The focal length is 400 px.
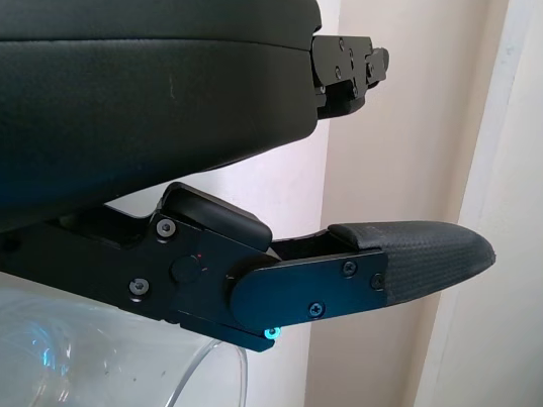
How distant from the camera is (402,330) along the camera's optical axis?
740 millimetres

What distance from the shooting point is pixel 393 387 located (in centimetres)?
79.4

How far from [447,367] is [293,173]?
52.5 cm

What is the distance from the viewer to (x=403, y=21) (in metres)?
0.543

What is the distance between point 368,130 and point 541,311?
1.397 ft

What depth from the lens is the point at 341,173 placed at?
0.641m

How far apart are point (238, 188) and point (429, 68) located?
39.2 cm

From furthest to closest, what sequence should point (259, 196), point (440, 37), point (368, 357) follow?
point (368, 357) > point (440, 37) > point (259, 196)

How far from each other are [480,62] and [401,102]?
0.113m

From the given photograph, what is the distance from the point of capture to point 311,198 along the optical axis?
0.531 metres

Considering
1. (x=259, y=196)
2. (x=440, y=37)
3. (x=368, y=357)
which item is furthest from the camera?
(x=368, y=357)

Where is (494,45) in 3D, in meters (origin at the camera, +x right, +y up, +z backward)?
(0.277, 0.195, -0.487)

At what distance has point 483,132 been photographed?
1.678ft

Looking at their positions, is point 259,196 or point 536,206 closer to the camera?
point 259,196

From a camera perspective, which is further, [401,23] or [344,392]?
[344,392]

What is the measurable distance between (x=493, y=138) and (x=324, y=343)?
501 mm

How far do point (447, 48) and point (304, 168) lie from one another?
0.899 ft

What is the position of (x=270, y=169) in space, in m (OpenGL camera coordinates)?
(-0.001, 0.032, -0.371)

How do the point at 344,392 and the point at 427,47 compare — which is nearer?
the point at 427,47

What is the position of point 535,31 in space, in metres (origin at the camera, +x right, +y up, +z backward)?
(0.342, 0.223, -0.509)

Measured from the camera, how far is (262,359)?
0.409 meters

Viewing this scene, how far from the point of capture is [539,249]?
1.998ft

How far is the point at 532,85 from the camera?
529 mm
